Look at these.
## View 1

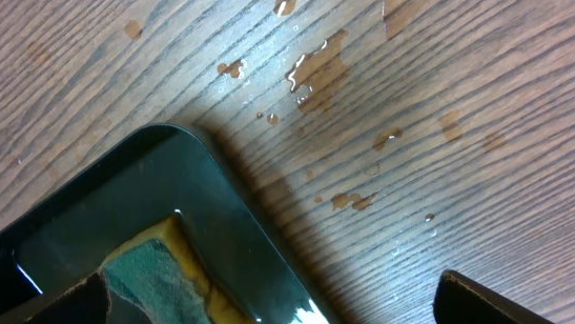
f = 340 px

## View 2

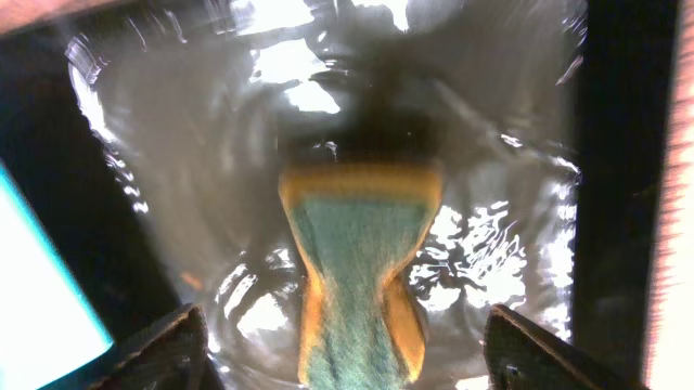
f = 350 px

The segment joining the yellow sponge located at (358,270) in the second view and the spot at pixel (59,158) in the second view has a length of 12.2cm.
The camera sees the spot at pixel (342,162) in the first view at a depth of 20.2cm.
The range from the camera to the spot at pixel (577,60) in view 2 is 11.9cm.
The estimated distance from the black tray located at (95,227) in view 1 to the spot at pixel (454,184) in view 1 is 22.7cm.
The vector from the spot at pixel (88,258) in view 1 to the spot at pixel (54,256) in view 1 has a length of 2.6cm.
